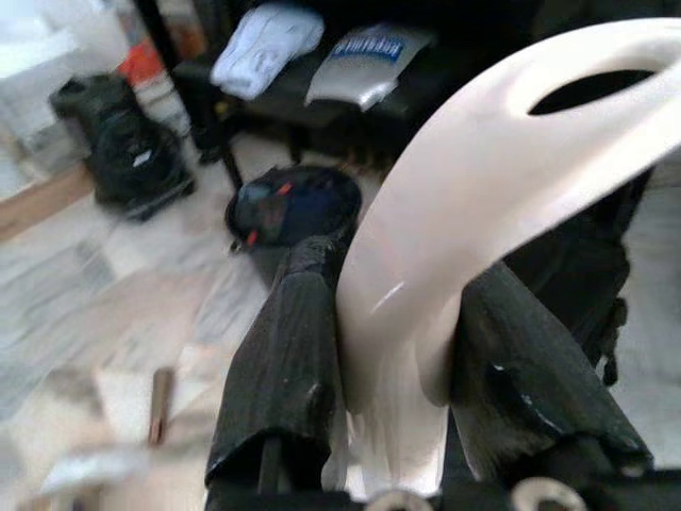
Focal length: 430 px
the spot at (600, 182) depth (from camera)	7.2 cm.
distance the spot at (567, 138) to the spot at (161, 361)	104.2 cm.
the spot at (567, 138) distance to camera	7.3 cm.
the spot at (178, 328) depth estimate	103.0 cm.
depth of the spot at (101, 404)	91.6 cm.
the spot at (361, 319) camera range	6.7 cm.
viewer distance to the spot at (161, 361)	97.0 cm.
